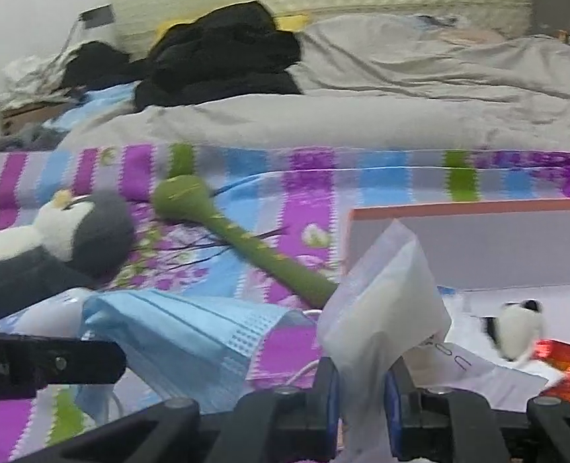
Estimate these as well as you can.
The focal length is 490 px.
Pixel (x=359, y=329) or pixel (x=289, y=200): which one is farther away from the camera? pixel (x=289, y=200)
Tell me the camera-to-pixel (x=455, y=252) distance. approximately 0.520 m
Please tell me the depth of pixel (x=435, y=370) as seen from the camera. approximately 0.138 m
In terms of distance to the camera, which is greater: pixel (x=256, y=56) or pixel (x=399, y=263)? pixel (x=256, y=56)
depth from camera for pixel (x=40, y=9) approximately 2.006 m
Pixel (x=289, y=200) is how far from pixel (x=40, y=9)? approximately 2.017 m
